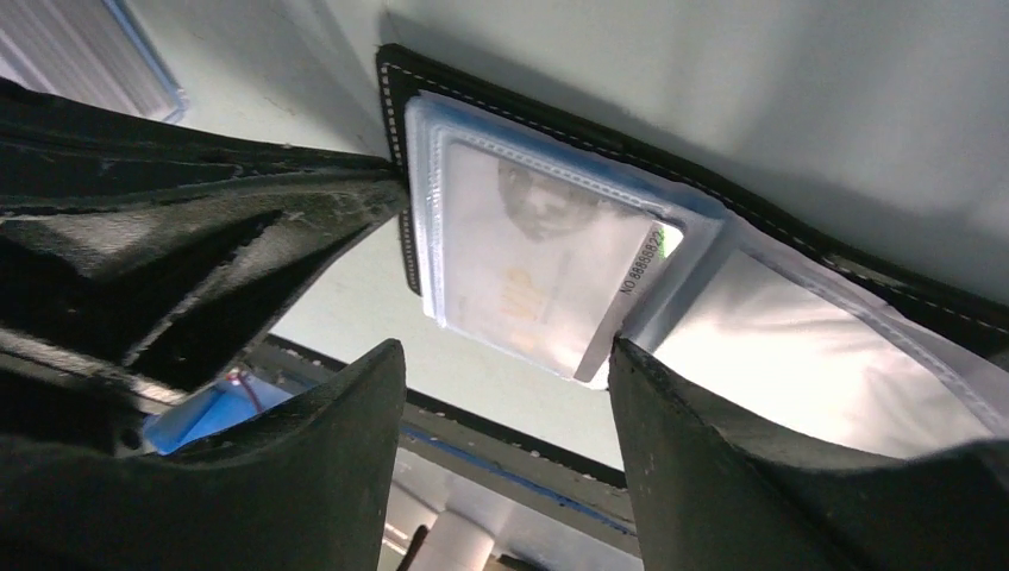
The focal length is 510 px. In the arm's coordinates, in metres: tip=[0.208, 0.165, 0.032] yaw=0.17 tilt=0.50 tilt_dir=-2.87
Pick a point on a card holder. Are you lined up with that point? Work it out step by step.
Card holder: pixel (947, 309)
Spot straight below the gripper: (525, 318)
Offset right in the picture: about 0.083 m
Offset up in the picture: about 0.052 m
Picture right, in the arm's axes = (cos(yaw), sin(yaw)) = (cos(0.17), sin(0.17)) = (0.986, 0.169)
Picture up, in the arm's axes = (-sin(yaw), cos(yaw)) = (-0.169, 0.986)
Move = offset right * picture right + offset up * picture up = 0.083 * (0.986, 0.169) + 0.052 * (-0.169, 0.986) = (0.073, 0.065) m
Goal = tip + move = (0.208, 0.165) + (0.073, 0.065) = (0.281, 0.230) m
Length of the move = sqrt(0.073^2 + 0.065^2) = 0.098 m
Lined up (within 0.02 m)? 0.098 >= 0.02, so no
